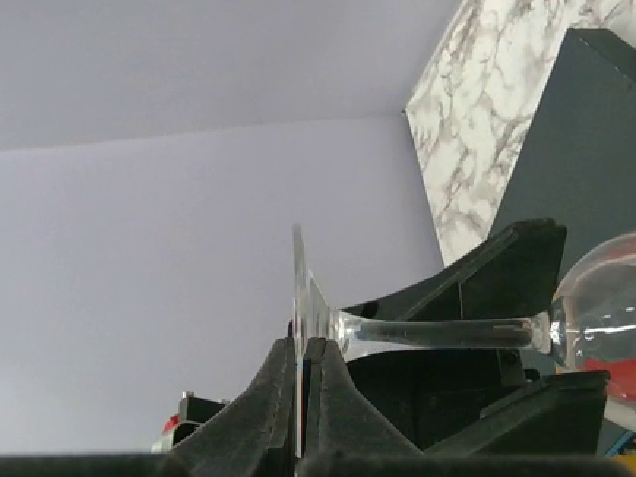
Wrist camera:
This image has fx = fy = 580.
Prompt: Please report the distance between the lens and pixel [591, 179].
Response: ~531 mm

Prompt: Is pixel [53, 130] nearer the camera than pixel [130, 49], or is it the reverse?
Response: pixel [130, 49]

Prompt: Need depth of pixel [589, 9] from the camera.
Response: ~573 mm

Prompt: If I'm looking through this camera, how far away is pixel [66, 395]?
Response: ~827 mm

